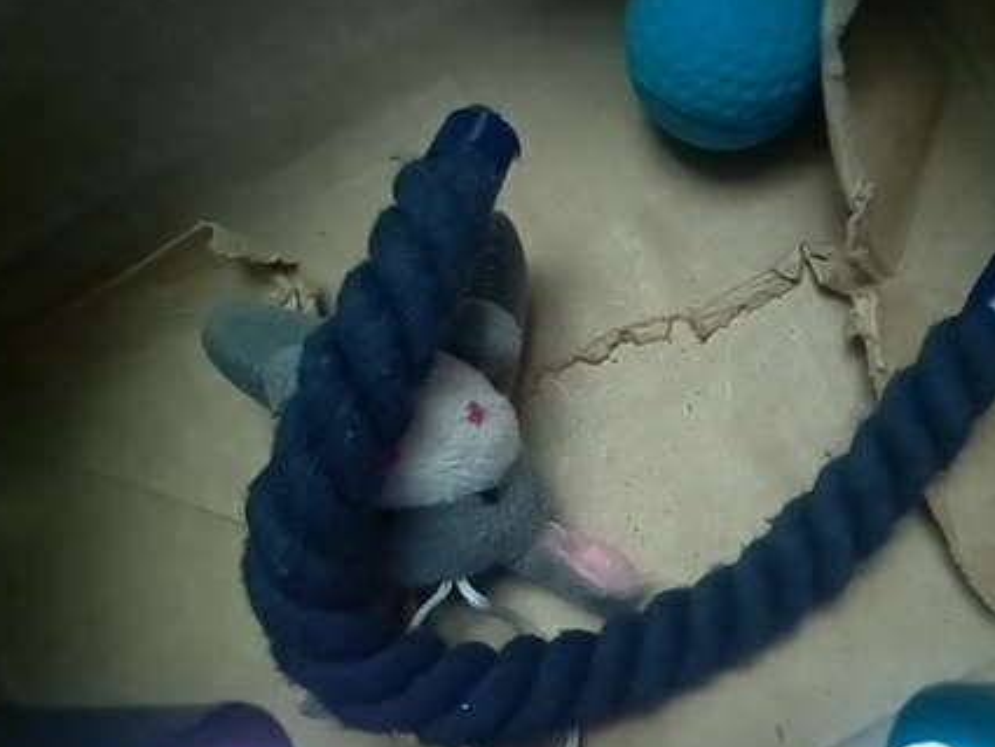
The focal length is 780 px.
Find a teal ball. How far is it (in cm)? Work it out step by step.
Pixel: (724, 12)
Opposite edges: (623, 33), (817, 40)
Size in pixels = √((817 - 623)² + (40 - 33)²) = 194 px
Real size ≈ 3.5 cm
Distance from the camera = focal length · real size / size in pixels = 780 · 3.5 / 194 = 14.1 cm
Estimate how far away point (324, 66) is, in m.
0.159
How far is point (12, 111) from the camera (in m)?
0.135
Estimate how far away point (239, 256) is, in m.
0.147
